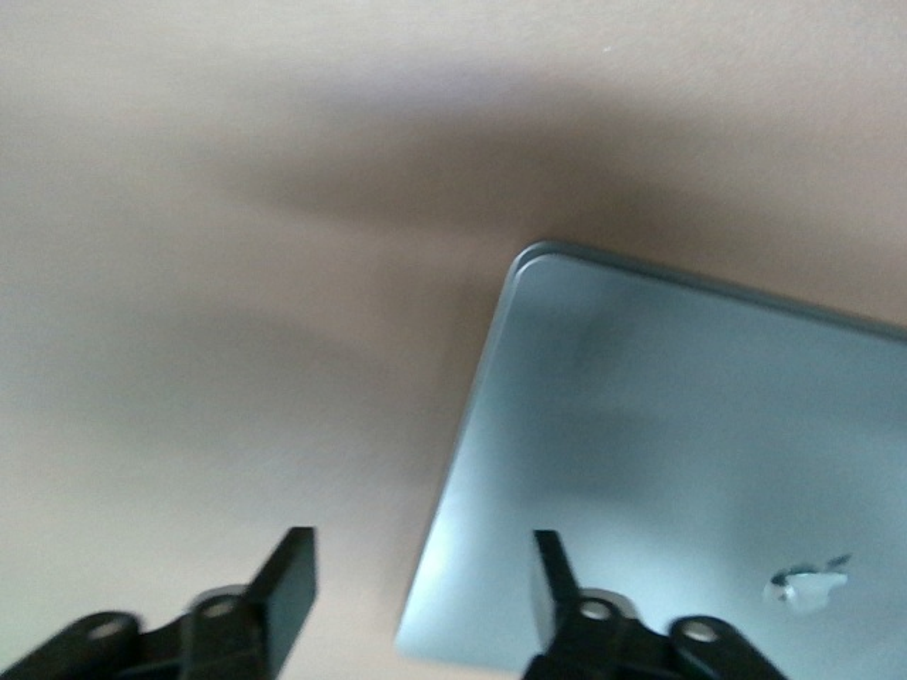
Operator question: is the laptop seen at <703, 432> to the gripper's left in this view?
no
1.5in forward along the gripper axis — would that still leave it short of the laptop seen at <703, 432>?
no
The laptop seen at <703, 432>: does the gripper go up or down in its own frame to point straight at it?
up
